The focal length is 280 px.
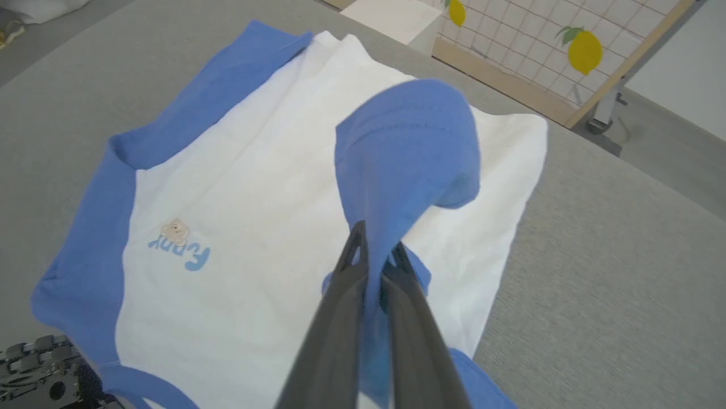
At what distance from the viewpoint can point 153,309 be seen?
9.14 inches

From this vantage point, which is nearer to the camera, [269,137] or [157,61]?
[269,137]

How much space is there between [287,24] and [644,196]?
49.8cm

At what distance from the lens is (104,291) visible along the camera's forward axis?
23.2cm

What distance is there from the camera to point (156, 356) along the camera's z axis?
215mm

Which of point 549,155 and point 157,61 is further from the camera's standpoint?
point 157,61

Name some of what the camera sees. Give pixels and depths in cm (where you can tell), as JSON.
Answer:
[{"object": "sleeve", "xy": [405, 153]}, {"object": "garment", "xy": [255, 187], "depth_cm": 26.8}]

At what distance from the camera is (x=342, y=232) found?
0.250 m

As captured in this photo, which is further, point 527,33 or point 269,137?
point 527,33

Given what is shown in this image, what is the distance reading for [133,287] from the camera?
0.784 ft

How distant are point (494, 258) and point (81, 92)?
0.513 m

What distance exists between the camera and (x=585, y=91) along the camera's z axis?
0.691m

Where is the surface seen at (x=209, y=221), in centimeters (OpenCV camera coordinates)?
(-14.2, 1.6, 25.8)

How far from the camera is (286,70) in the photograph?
0.328 metres

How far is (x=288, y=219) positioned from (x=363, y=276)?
0.189m

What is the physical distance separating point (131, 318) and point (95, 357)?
0.111 feet

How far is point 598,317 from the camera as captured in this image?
23.0cm

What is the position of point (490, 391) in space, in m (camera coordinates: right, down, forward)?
(0.094, 0.137, 0.201)
